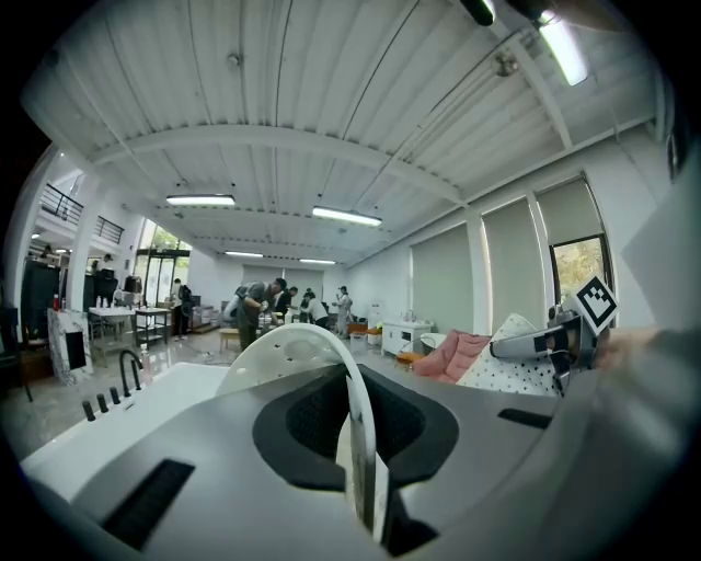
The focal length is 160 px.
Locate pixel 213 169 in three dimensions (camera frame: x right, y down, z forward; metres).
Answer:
(-1.935, -1.585, 1.686)

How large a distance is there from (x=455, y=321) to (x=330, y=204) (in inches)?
120.71

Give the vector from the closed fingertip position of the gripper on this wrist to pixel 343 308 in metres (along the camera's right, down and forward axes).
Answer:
(-0.198, 0.826, 5.061)

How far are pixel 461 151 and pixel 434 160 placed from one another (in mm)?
363

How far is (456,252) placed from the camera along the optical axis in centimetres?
266.1

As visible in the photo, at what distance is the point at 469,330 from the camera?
228.8 cm

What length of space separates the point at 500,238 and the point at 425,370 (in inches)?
86.46

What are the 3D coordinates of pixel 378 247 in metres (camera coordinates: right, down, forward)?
(0.848, -0.983, 4.749)

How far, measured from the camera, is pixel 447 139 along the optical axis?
136.1 cm

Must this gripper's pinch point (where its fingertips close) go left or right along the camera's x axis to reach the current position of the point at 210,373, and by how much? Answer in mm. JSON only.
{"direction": "left", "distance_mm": 1132}

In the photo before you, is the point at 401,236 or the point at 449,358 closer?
the point at 449,358

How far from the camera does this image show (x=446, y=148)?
4.887 ft

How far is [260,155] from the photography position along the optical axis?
1.636m

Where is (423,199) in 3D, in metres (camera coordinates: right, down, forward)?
(1.287, -1.408, 2.583)

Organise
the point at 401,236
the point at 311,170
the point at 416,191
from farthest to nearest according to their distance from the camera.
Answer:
the point at 401,236 > the point at 416,191 > the point at 311,170

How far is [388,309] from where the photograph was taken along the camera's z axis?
4243 mm

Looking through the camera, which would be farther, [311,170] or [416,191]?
[416,191]

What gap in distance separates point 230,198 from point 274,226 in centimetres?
172.7

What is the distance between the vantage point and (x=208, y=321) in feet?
15.564

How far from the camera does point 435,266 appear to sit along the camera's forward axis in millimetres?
3091

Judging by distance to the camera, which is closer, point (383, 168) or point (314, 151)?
point (314, 151)

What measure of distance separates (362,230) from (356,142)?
2.221 m

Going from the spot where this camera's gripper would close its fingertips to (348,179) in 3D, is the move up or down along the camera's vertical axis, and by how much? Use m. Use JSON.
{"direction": "up", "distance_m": 1.535}

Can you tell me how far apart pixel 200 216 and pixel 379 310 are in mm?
4849

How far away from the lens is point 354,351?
154.78 inches

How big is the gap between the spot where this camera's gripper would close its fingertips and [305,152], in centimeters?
232.6

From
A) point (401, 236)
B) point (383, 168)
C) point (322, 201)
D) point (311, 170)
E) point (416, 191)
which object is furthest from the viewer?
point (401, 236)
